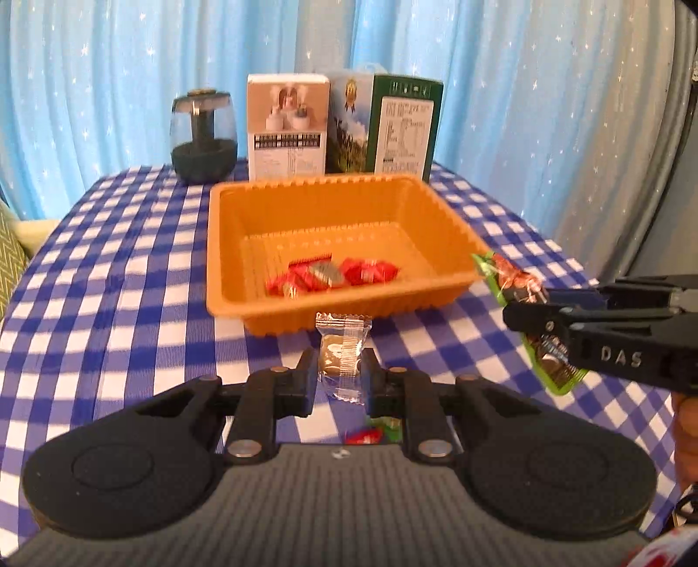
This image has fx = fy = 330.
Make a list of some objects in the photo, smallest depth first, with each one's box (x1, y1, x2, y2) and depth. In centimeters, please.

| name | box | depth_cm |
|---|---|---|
| red wrapped candy | [492, 253, 548, 303] | 19.5 |
| red wrapped candy | [345, 428, 383, 445] | 20.6 |
| blue checkered tablecloth | [0, 165, 678, 554] | 28.0 |
| red wrapped candy | [289, 255, 347, 291] | 31.0 |
| red wrapped candy | [266, 272, 308, 298] | 31.1 |
| red wrapped candy | [339, 258, 399, 286] | 33.2 |
| orange plastic basket | [206, 175, 488, 335] | 39.7 |
| green cardboard box | [324, 70, 443, 181] | 44.5 |
| dark green humidifier | [170, 89, 238, 184] | 51.9 |

